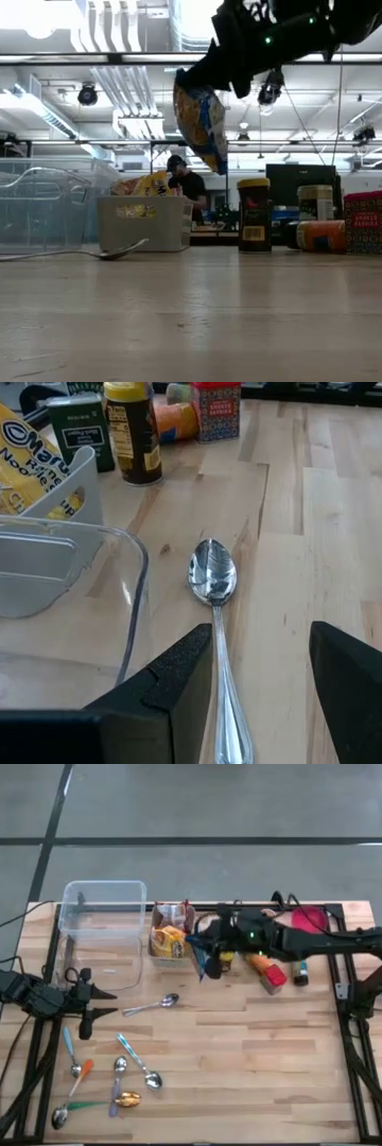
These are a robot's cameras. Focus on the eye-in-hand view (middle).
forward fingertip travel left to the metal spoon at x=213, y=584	153 mm
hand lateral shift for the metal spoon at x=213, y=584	left 24 mm
